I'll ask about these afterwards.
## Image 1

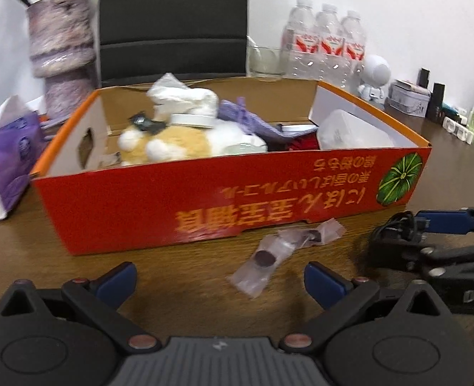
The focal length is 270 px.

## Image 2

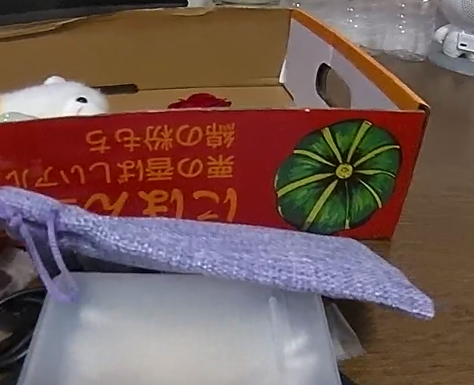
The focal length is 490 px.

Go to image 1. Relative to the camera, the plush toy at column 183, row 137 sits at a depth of 201 millimeters.
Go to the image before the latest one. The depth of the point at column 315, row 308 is 148 millimeters.
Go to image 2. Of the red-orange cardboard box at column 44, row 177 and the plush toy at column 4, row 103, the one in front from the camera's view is the red-orange cardboard box.
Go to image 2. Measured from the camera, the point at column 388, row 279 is 142 millimeters away.
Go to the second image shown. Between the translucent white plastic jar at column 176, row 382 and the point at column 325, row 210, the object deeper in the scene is the point at column 325, row 210.
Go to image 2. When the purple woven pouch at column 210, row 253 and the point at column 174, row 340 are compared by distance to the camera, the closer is the point at column 174, row 340.
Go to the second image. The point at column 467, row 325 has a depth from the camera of 191 millimeters.
